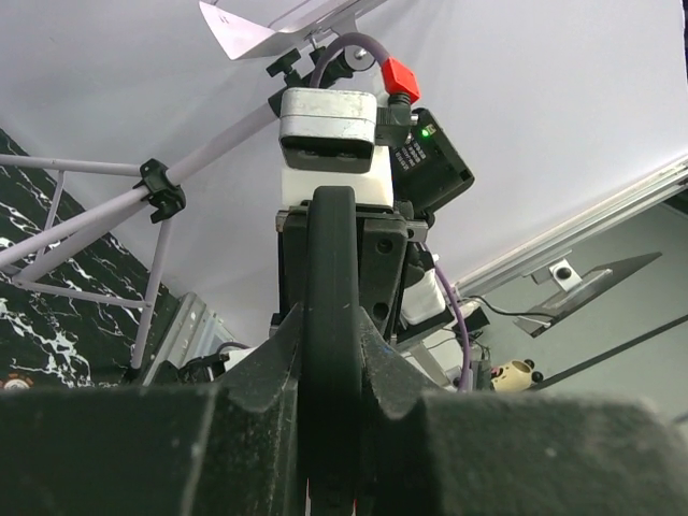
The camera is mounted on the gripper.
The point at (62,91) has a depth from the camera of 640mm.
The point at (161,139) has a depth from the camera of 681mm.
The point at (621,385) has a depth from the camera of 2534mm.
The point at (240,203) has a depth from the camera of 745mm.
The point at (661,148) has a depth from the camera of 731mm.
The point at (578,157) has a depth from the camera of 730mm.
